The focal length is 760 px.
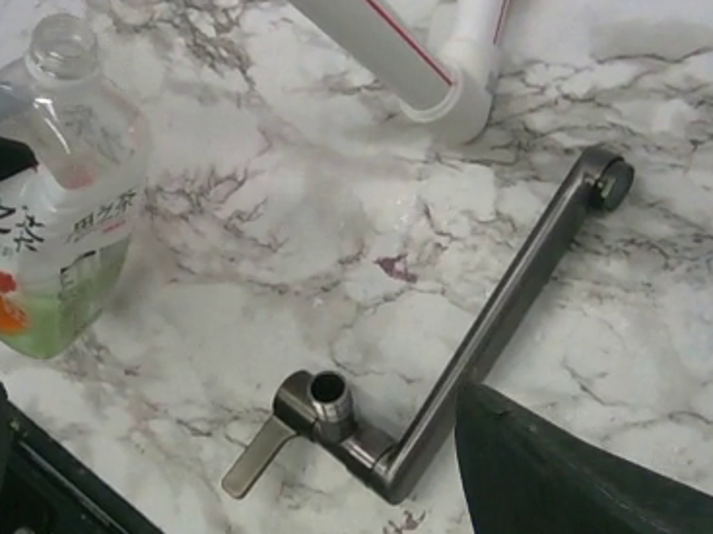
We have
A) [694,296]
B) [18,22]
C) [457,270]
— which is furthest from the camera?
[18,22]

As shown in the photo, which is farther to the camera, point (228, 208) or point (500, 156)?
point (228, 208)

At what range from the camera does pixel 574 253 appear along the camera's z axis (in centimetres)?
37.8

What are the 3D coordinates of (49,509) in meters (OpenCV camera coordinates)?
(-0.219, 0.174, 0.513)

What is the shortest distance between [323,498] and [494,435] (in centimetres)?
30.8

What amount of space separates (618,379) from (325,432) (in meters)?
0.14

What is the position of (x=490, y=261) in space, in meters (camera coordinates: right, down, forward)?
(0.066, -0.002, 0.397)

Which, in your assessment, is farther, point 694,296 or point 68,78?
point 694,296

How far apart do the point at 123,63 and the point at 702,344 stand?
1.448 ft

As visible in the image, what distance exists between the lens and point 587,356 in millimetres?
365

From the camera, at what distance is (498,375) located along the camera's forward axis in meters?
0.38

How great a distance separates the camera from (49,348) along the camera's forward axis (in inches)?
16.92

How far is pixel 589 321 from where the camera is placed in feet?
1.21

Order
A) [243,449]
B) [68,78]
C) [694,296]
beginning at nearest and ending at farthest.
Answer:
[68,78]
[694,296]
[243,449]

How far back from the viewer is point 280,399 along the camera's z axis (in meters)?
0.41

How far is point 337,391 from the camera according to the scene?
0.36 metres

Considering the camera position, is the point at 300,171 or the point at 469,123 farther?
the point at 300,171

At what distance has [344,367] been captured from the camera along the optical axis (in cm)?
42.5

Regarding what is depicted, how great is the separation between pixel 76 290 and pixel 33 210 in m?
0.08

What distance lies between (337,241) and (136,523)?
0.23 m

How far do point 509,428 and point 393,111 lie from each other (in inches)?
13.53

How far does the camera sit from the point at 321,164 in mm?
461

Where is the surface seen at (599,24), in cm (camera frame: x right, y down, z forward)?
(11.8, -11.9, 39.6)
